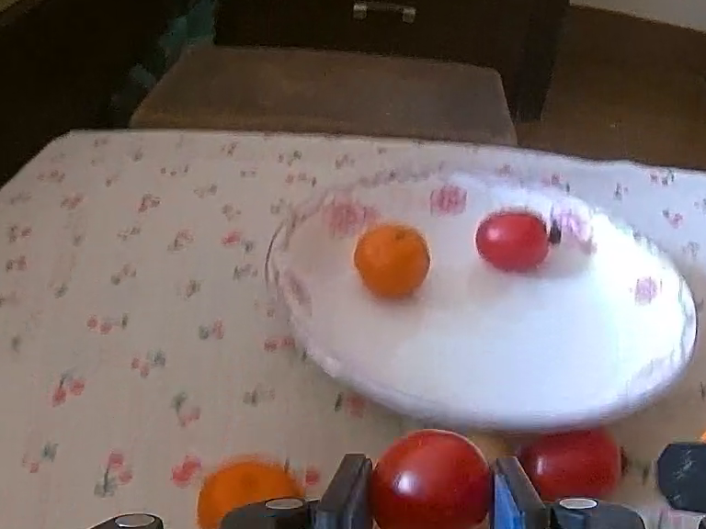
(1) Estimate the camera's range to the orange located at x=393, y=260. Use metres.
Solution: The orange located at x=393, y=260 sits 0.298 metres from the camera.
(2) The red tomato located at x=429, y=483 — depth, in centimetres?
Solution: Seen from the camera, the red tomato located at x=429, y=483 lies at a depth of 13.9 centimetres.
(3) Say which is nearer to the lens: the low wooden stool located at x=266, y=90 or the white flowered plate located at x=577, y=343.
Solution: Of the low wooden stool located at x=266, y=90 and the white flowered plate located at x=577, y=343, the camera is closer to the white flowered plate.
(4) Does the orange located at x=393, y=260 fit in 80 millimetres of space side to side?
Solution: Yes.
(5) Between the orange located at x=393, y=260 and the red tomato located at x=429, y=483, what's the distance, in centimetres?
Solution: The segment joining the orange located at x=393, y=260 and the red tomato located at x=429, y=483 has a length of 17.0 centimetres.
